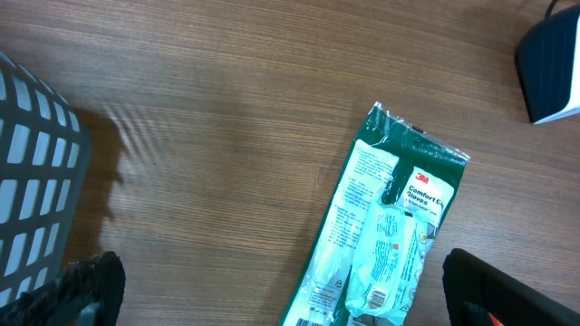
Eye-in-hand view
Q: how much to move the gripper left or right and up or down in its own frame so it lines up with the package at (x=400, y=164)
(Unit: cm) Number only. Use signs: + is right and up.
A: (+12.2, -7.2)
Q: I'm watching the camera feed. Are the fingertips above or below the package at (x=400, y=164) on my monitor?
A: below
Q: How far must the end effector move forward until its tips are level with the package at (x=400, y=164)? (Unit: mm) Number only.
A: 222
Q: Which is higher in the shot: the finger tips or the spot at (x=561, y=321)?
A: the finger tips
